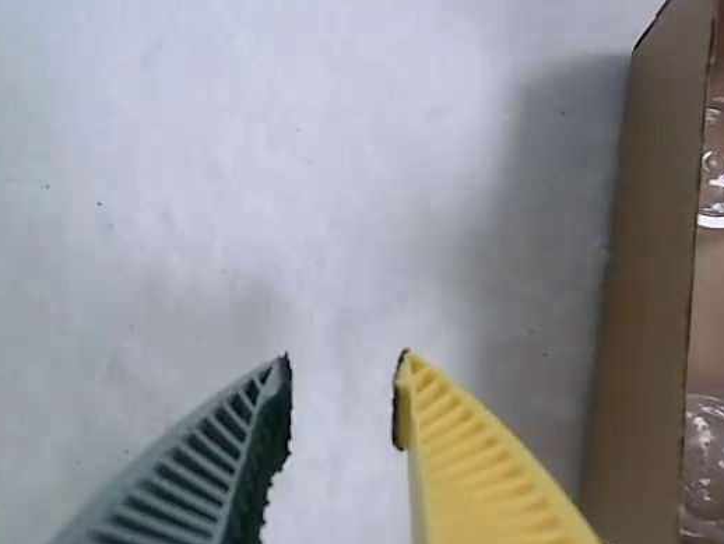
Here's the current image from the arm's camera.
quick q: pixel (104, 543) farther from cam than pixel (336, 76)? nope
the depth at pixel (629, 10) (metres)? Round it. 0.20
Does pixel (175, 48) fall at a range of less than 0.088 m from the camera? nope
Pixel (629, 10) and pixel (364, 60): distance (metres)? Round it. 0.09
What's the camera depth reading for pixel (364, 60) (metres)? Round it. 0.20
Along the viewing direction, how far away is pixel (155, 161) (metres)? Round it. 0.18
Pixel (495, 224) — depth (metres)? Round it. 0.18
